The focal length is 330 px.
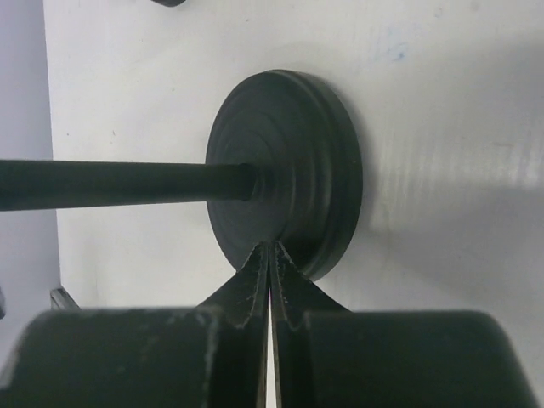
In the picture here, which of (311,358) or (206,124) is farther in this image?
(206,124)

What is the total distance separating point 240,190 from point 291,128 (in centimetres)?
4.1

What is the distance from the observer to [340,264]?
163 millimetres

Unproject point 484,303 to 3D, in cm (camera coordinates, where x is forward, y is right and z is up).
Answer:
(11.9, 7.7, -3.5)

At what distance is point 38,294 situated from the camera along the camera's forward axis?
25.82 inches

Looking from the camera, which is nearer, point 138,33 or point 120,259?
point 138,33

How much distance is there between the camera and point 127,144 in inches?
13.34

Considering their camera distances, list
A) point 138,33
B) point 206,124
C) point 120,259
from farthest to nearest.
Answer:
point 120,259 > point 138,33 > point 206,124

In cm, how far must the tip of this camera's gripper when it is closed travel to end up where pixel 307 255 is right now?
1.7

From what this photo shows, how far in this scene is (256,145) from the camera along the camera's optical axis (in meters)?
0.17

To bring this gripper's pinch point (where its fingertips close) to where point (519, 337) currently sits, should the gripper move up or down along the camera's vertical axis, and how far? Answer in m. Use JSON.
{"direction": "down", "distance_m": 0.026}

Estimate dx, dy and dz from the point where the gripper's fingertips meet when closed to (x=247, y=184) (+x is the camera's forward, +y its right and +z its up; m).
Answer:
(0.021, -0.012, 0.030)

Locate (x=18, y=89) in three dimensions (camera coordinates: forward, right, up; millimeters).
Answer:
(584, -453, 212)

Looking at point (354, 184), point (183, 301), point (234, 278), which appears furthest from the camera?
point (183, 301)

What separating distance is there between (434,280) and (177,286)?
0.706 feet

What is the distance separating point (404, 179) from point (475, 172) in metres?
0.03

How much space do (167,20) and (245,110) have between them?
0.480ft

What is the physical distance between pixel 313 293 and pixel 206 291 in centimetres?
18.0

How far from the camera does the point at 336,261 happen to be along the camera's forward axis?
157mm

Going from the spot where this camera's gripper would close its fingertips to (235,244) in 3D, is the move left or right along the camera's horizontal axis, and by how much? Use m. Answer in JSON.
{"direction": "left", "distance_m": 0.020}

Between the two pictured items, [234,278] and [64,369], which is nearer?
[64,369]

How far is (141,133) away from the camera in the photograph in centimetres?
31.2

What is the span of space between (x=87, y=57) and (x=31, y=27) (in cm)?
29.9

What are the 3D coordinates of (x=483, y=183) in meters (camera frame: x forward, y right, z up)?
(0.117, 0.075, 0.009)

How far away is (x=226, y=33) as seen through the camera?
0.693 ft

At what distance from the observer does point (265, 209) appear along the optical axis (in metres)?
0.17

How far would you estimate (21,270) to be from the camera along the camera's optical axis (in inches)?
24.78
